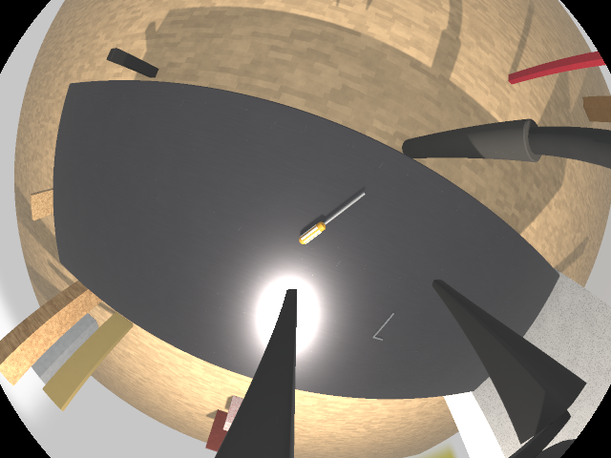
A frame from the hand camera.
The vector from the hex key near (x=382, y=327) to the screwdriver near (x=322, y=225) has a length of 0.233 m.
Of the screwdriver near (x=322, y=225) and the hex key near (x=382, y=327), nearest the camera position is the screwdriver.
The estimated depth of pixel (x=433, y=57) from the camera is 0.678 m.
The camera sees pixel (x=263, y=104) at a depth of 0.254 m.
